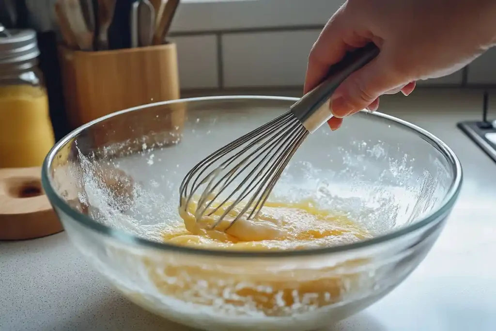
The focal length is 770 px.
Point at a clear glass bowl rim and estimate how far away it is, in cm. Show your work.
Position in the image: (225, 253)
Edge pixels: (44, 187), (457, 193)
Size in pixels = √((457 - 44)² + (193 - 187)²) = 413 px
Actual size ≈ 28.0 cm
Depth = focal length · actual size / size in pixels = 770 · 28.0 / 413 = 52.2 cm
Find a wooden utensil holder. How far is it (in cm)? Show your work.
Position in the image: (120, 88)
Edge pixels: (64, 87), (179, 89)
Size in pixels = √((179 - 64)² + (89 - 87)²) = 115 px
Actual size ≈ 12.4 cm
Depth = focal length · actual size / size in pixels = 770 · 12.4 / 115 = 83.0 cm
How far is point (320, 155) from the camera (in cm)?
76.4
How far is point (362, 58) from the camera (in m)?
0.59
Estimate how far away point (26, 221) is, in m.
0.69
